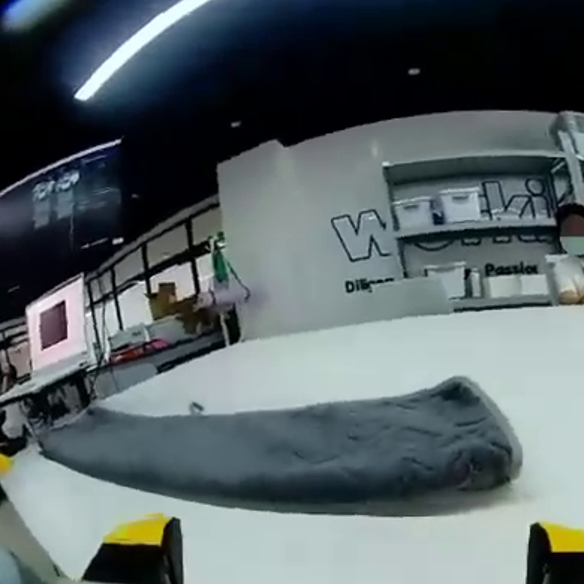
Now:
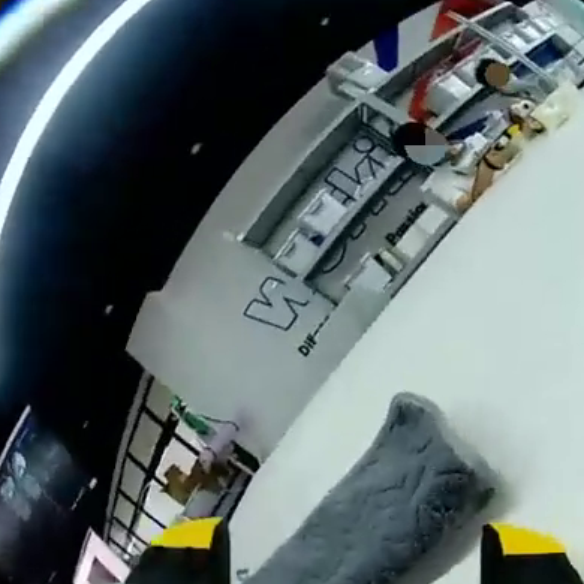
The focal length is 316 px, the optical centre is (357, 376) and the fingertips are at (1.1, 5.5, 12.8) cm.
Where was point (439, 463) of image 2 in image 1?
[491, 437]
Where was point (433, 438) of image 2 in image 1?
[479, 422]
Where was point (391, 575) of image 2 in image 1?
[397, 490]
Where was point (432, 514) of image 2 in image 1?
[468, 464]
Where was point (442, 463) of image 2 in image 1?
[494, 439]
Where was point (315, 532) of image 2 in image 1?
[311, 421]
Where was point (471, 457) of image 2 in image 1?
[515, 449]
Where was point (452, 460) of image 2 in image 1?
[504, 442]
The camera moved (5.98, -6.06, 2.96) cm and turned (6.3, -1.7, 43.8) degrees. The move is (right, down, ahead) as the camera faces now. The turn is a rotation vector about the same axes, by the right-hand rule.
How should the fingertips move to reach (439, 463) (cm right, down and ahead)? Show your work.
Match in image 1: (491, 437)
Lens distortion: too large to triangulate
Estimated depth ~ 15.3 cm
Right of the camera ~ 4.2 cm
Down from the camera ~ 4.4 cm
From the fingertips = (right, down, depth) - fingertips = (4.2, 4.4, 15.3) - (1.1, 5.5, 12.8) = (3.1, -1.1, 2.5) cm
If I closed now, would that point be between the fingertips? no
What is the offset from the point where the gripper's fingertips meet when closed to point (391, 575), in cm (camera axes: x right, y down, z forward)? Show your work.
Match in image 1: (397, 490)
Lens distortion: too large to triangulate
Estimated depth ~ 15.4 cm
Right of the camera ~ 2.0 cm
Down from the camera ~ 11.4 cm
From the fingertips = (right, down, depth) - fingertips = (2.0, 11.4, 15.4) - (1.1, 5.5, 12.8) = (0.9, 5.9, 2.6) cm
If I closed now, would that point be between the fingertips? no
